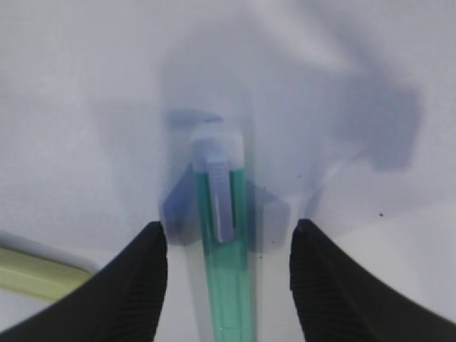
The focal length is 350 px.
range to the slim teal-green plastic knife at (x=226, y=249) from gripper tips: 0.7 centimetres
